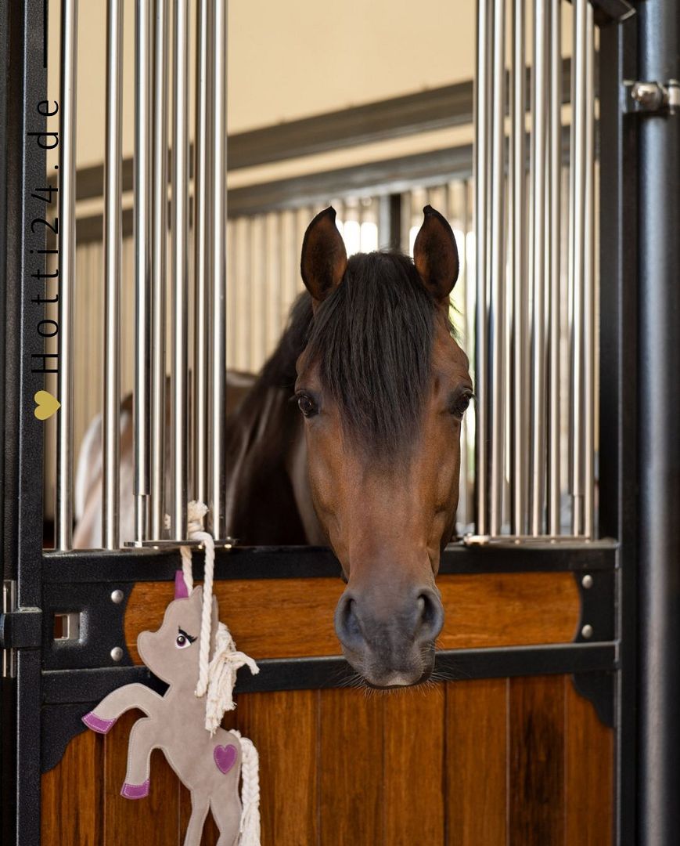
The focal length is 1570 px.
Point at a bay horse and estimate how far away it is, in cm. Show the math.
Pixel: (361, 439)
Edges: (330, 209), (368, 683)
Size in pixels = sqrt((368 - 330)^2 + (683 - 209)^2) = 476 px
True size ≈ 71.4 cm
Distance from the camera = focal length * true size / size in pixels = 1570 * 71.4 / 476 = 235.5 cm
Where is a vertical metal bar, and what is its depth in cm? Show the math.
Pixel: (587, 291)
Edges: (587, 536), (591, 8)
Size in pixels = sqrt((591 - 587)^2 + (536 - 8)^2) = 528 px
True size ≈ 96.6 cm
Distance from the camera = focal length * true size / size in pixels = 1570 * 96.6 / 528 = 287.2 cm
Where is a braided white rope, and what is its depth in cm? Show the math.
Pixel: (225, 645)
Edges: (193, 501), (214, 733)
Size in pixels = sqrt((214 - 193)^2 + (733 - 501)^2) = 233 px
True size ≈ 35.2 cm
Distance from the camera = focal length * true size / size in pixels = 1570 * 35.2 / 233 = 237.2 cm
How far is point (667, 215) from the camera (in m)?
2.929
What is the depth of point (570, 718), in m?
2.823
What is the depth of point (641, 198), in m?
2.953
